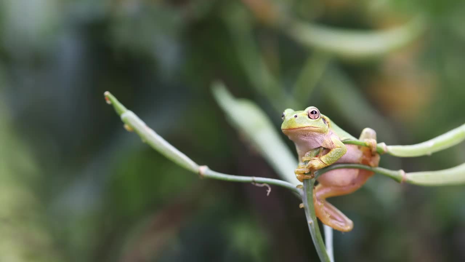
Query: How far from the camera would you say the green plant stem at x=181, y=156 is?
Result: 0.152 metres.
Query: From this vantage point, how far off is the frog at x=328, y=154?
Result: 0.139 metres.
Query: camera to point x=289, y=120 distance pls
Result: 0.142 metres.
